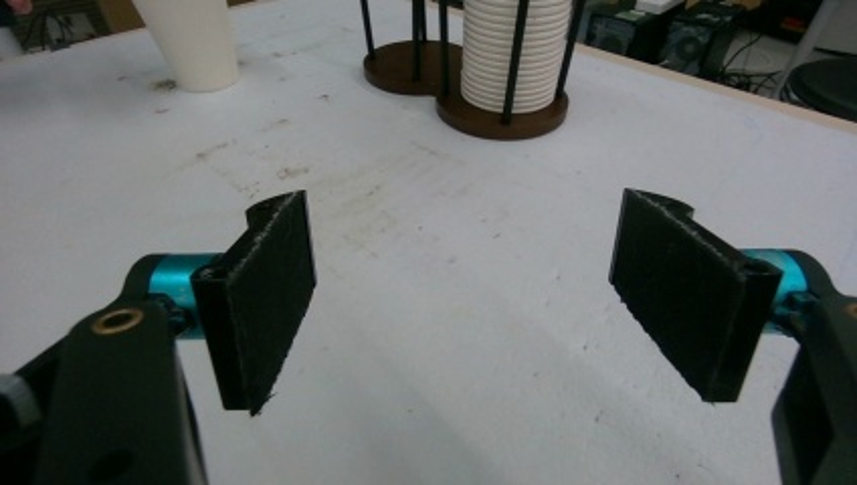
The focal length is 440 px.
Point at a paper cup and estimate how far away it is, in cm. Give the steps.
Location: (188, 25)
Opposite edges: (160, 48), (232, 36)
Span in pixels = sqrt((232 - 160)**2 + (48 - 36)**2) = 73 px
True span ~ 5.9 cm
Distance = focal length * true span / span in pixels = 440 * 5.9 / 73 = 35.6 cm
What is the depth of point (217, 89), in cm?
39.8
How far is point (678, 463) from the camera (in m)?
0.16
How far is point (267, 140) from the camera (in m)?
0.33
